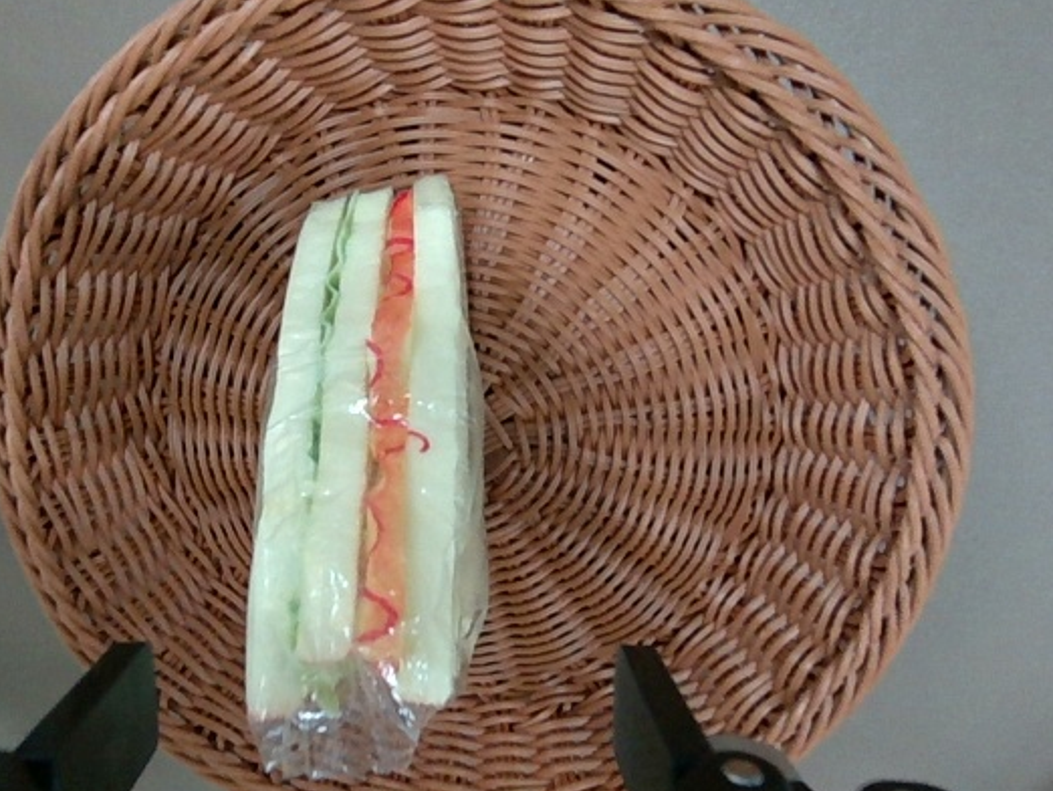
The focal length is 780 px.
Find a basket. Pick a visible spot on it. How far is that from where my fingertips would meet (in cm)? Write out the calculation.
Where the fingertips would meet: pixel (391, 656), depth: about 16.3 cm
Basket: pixel (707, 356), depth: about 25.7 cm
Forward = object depth - fingertip depth = 25.7 - 16.3 = 9.4 cm
Right of the fingertips: about 9.7 cm
Down from the fingertips: about -6.9 cm
Distance = sqrt(forward^2 + right^2 + down^2) = sqrt(9.4^2 + 9.7^2 + (-6.9)^2) = 15.2 cm
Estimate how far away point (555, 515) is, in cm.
27.7
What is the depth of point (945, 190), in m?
0.25
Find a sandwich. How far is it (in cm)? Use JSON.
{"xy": [374, 457], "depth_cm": 19.1}
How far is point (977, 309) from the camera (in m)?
0.26
